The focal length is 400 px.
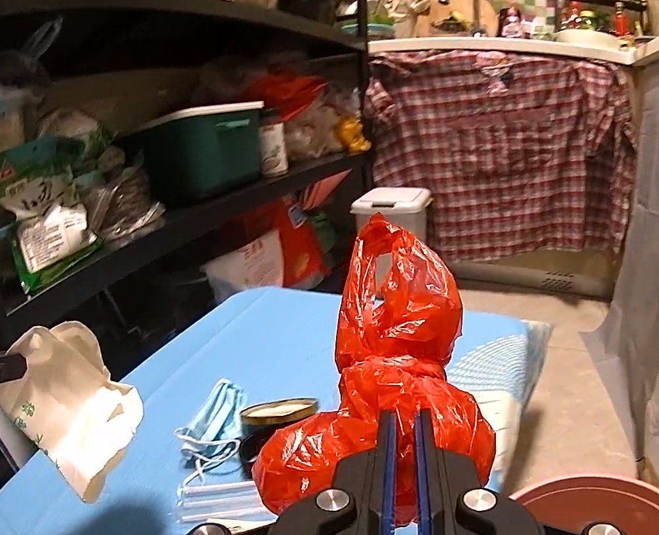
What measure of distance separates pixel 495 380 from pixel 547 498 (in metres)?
0.145

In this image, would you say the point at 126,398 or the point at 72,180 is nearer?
the point at 126,398

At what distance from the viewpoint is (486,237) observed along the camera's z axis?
1195 millimetres

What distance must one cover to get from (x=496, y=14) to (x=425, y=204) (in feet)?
3.381

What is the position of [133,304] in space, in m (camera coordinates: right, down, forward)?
(-0.376, 0.056, 0.702)

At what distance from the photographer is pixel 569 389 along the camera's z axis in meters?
0.783

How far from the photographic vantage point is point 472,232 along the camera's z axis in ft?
3.964

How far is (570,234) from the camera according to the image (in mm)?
1049

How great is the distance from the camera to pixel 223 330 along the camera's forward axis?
1.887 feet

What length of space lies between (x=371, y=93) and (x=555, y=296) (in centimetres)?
90.1

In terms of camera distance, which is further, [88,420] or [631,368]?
[631,368]

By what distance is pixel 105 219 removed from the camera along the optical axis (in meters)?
0.541

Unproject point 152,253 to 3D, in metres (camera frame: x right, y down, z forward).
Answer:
(-0.262, -0.028, 0.556)

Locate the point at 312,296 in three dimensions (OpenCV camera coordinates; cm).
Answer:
(-2.8, 4.7, 64.4)

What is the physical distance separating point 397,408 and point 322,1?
3.889 ft

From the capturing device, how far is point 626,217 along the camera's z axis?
92.3 centimetres

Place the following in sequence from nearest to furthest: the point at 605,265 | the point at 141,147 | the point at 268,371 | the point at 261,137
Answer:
the point at 268,371 → the point at 141,147 → the point at 261,137 → the point at 605,265

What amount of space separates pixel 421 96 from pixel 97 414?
46.36 inches

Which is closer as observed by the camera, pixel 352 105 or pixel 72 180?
pixel 72 180

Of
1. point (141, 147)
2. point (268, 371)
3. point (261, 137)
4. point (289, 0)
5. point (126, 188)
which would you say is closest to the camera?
point (268, 371)

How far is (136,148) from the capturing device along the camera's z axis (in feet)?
2.198

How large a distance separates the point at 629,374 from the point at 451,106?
898mm

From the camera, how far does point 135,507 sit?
0.290 metres
